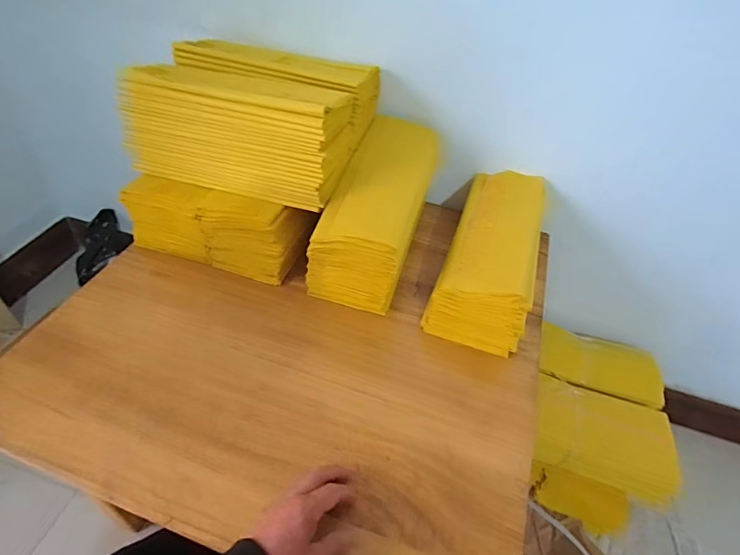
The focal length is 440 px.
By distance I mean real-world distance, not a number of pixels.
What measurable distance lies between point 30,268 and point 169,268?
75.2 cm

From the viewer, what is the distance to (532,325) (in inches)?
26.47

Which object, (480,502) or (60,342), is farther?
(60,342)

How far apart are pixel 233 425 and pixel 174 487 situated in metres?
0.087

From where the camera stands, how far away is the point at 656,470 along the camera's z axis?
2.394 ft

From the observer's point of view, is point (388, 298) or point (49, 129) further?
point (49, 129)

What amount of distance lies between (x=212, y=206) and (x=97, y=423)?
0.314 meters

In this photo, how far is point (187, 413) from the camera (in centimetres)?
53.4

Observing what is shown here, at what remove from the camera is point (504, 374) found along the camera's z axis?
0.600 metres

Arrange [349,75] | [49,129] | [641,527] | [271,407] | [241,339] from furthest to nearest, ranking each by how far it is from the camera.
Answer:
[49,129] > [641,527] > [349,75] > [241,339] > [271,407]

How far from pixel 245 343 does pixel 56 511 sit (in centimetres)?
58.4

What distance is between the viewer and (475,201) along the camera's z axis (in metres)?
0.737

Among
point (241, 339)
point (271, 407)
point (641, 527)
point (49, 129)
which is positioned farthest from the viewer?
point (49, 129)

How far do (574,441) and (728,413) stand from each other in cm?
54.9

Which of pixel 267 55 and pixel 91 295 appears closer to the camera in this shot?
pixel 91 295

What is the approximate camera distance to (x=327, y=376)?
1.912 ft

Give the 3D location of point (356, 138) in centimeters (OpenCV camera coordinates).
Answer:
(-2.2, -22.7, 72.1)

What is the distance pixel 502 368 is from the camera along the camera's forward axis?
23.90 inches

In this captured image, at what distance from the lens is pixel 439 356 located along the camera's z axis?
0.619 meters

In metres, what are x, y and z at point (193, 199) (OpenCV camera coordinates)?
(-0.256, -0.112, 0.636)

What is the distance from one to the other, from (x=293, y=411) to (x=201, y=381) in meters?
0.128

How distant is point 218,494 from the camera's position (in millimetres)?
471

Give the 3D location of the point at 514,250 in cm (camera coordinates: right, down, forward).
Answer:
(20.5, -3.9, 63.3)
